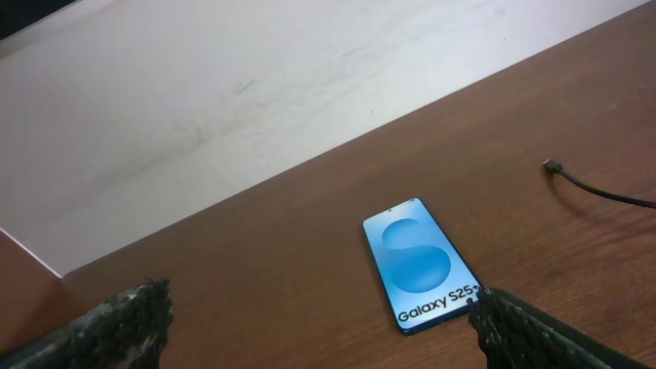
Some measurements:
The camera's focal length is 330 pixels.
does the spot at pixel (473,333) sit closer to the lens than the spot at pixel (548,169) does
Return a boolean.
true
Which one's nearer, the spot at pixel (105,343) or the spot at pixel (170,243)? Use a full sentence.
Of the spot at pixel (170,243) and the spot at pixel (105,343), the one nearer the lens is the spot at pixel (105,343).
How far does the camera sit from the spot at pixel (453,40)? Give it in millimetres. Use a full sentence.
The spot at pixel (453,40) sits 578 mm from the camera.
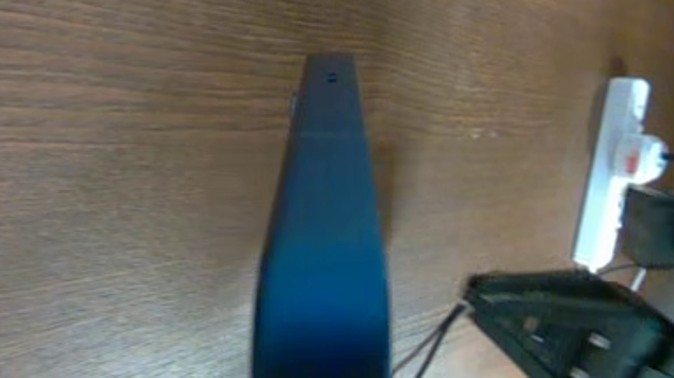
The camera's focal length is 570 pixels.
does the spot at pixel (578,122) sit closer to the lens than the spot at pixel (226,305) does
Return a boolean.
false
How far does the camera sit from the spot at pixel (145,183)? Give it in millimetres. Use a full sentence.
The spot at pixel (145,183) sits 243 mm from the camera.
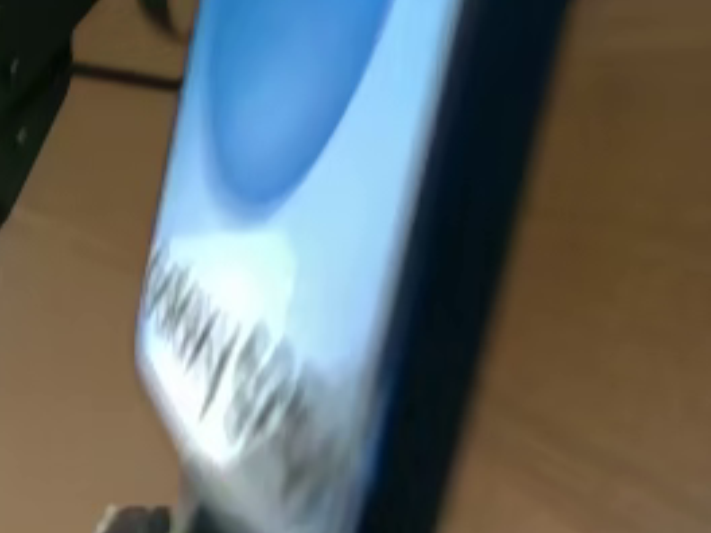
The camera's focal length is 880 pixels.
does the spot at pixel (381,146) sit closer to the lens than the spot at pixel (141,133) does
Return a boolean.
true
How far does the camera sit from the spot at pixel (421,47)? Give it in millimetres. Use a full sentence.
The spot at pixel (421,47) sits 61 mm from the camera.
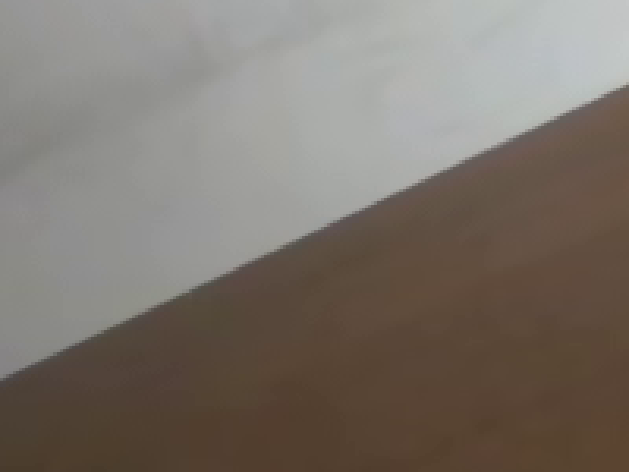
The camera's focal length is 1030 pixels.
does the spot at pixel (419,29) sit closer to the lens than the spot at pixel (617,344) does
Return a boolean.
false
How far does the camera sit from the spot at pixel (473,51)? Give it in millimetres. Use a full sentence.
The spot at pixel (473,51) sits 607 mm from the camera.
